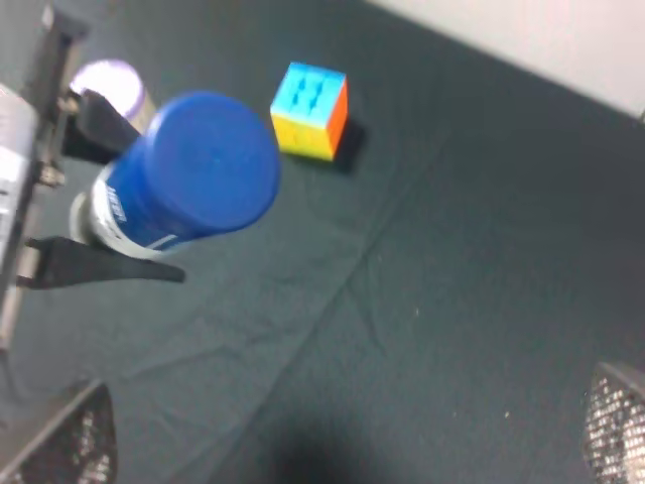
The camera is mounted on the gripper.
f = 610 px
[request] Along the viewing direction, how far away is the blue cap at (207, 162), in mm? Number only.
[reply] 213
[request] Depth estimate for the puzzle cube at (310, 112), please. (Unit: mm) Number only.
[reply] 556
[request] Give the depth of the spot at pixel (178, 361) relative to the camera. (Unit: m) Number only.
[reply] 0.524
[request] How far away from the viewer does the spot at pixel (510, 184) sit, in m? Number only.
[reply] 0.577
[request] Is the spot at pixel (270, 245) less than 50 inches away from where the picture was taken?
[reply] Yes.
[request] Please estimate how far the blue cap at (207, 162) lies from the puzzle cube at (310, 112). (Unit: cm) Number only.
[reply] 35.6
